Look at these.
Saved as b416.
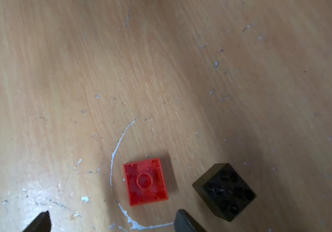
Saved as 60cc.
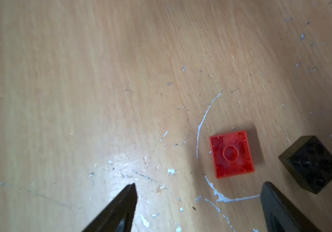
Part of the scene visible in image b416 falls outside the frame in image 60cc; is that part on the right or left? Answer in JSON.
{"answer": "right"}
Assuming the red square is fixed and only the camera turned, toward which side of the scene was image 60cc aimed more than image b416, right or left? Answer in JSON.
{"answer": "left"}
